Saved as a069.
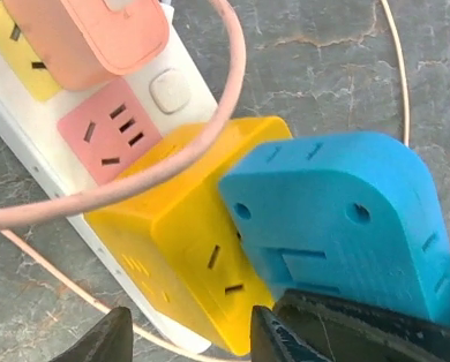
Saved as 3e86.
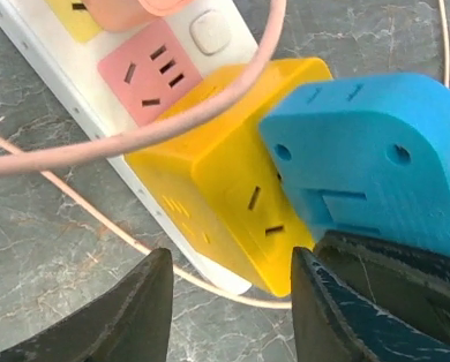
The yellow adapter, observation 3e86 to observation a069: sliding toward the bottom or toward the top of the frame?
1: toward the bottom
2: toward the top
1
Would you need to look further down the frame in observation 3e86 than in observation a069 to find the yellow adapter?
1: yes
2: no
2
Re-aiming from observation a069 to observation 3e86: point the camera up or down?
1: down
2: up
1
